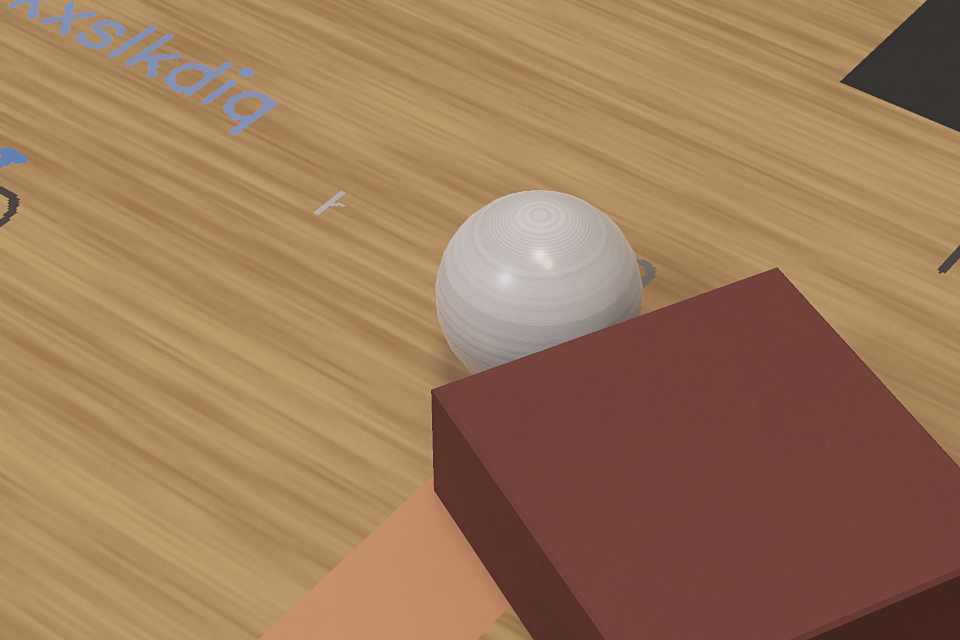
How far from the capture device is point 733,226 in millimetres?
473

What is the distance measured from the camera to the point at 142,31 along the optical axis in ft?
1.727

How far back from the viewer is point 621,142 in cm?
49.5

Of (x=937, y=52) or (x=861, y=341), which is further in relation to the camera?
(x=937, y=52)

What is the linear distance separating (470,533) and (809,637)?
0.073 m

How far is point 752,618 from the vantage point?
1.177 feet

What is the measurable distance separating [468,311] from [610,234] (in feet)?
0.100

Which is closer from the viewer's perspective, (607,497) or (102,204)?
(607,497)

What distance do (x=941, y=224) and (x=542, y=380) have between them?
11.9 cm

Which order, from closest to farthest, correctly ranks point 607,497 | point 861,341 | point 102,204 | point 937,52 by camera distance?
point 607,497 → point 861,341 → point 102,204 → point 937,52

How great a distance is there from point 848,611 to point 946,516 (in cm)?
2.8

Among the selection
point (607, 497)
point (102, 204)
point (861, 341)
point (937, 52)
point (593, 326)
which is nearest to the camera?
point (607, 497)

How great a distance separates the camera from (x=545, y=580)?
37.4 cm

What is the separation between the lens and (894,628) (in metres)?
0.367

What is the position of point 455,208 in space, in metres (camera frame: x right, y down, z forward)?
(-0.005, -0.024, 0.478)

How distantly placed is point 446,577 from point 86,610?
0.212ft

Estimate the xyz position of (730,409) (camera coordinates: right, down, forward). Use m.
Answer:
(0.044, 0.016, 0.394)

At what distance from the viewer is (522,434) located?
38.9 cm

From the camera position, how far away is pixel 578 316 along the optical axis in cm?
41.0

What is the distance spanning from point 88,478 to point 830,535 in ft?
0.463

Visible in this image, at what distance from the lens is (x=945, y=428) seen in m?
0.429

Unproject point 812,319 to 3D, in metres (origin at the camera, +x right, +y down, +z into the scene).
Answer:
(0.061, 0.000, 0.411)

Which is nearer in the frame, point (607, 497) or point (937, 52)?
point (607, 497)
